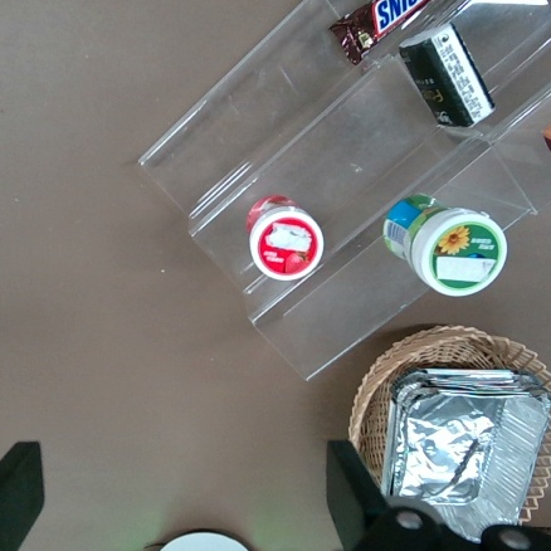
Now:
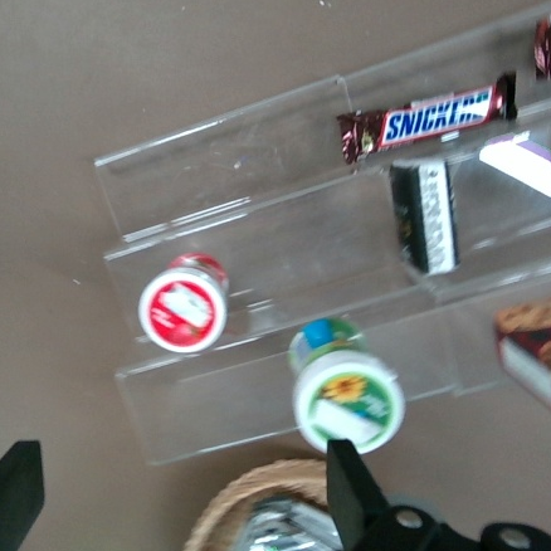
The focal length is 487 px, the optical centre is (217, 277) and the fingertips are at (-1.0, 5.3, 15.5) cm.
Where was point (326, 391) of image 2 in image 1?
[440, 249]
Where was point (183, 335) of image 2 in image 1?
[295, 263]
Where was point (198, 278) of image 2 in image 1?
[288, 212]
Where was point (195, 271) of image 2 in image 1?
[282, 208]
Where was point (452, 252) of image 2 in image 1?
[485, 97]
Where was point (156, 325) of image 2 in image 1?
[271, 265]
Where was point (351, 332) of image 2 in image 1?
[429, 200]
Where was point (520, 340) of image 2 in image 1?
out of view
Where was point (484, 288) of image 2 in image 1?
[524, 115]
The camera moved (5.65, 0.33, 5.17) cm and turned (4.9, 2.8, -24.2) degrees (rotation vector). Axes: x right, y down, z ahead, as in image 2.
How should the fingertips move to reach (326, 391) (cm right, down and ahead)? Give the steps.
In image 1: (440, 249)
Lens distortion: small
Corrected for the turn = (440, 249) rotated by (-4.9, -2.8, 24.2) degrees = (397, 377)
Shift in x = 397 - 326 = 71 px
Pixels from centre = 397 - 217 = 180 px
Depth = (focal length * move right - pixels from centre * move ahead) / shift = (487 * 5.65 - 180 * 5.17) / 71 = (2751.55 - 930.6) / 71 = 1820.95 / 71 = 25.6 cm
Right of the camera = (x - centre x) * depth / focal length = (326 - 217) * 25.6 / 487 = 5.7 cm
Down from the camera = (y - centre y) * depth / focal length = (391 - 277) * 25.6 / 487 = 6.0 cm
From the fingertips = (right, down, depth) - fingertips = (5.7, 6.0, 25.6) - (-1.0, 5.3, 15.5) = (6.7, 0.7, 10.1) cm
Would closing now pinch that exact spot? no
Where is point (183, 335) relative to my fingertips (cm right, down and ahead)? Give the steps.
In image 1: (295, 263)
Lens distortion: small
Corrected for the turn = (295, 263) rotated by (-4.9, -2.8, 24.2) degrees = (262, 332)
Shift in x = 262 - 183 = 79 px
Pixels from centre = 262 - 217 = 45 px
Depth = (focal length * move right - pixels from centre * move ahead) / shift = (487 * 5.65 - 45 * 5.17) / 79 = (2751.55 - 232.65) / 79 = 2518.9 / 79 = 31.9 cm
Right of the camera = (x - centre x) * depth / focal length = (183 - 217) * 31.9 / 487 = -2.2 cm
Down from the camera = (y - centre y) * depth / focal length = (335 - 277) * 31.9 / 487 = 3.8 cm
From the fingertips = (right, down, depth) - fingertips = (-2.2, 3.8, 31.9) - (-1.0, 5.3, 15.5) = (-1.2, -1.5, 16.4) cm
Would closing now pinch that exact spot? no
